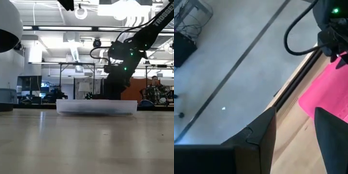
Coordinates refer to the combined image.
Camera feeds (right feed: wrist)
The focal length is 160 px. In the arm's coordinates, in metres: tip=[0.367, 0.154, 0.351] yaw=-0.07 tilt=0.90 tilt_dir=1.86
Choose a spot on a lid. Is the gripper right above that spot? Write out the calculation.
Lid: at (344, 91)
Spot straight below the gripper: (343, 154)
Gap right in the picture ≈ 0.032 m
Gap up in the picture ≈ 0.163 m
Picture right, in the arm's axes = (cos(yaw), sin(yaw)) = (cos(-0.07), sin(-0.07)) = (0.998, -0.070)
Picture up, in the arm's axes = (-sin(yaw), cos(yaw)) = (0.070, 0.998)
Move = gap right · picture right + gap up · picture up = 0.032 · (0.998, -0.070) + 0.163 · (0.070, 0.998) = (0.043, 0.160) m
Goal = tip + move = (0.367, 0.154) + (0.043, 0.160) = (0.410, 0.314) m
Distance to move = √(0.043² + 0.160²) = 0.166 m
Lined up (within 0.02 m)? 0.166 ≥ 0.02, so no
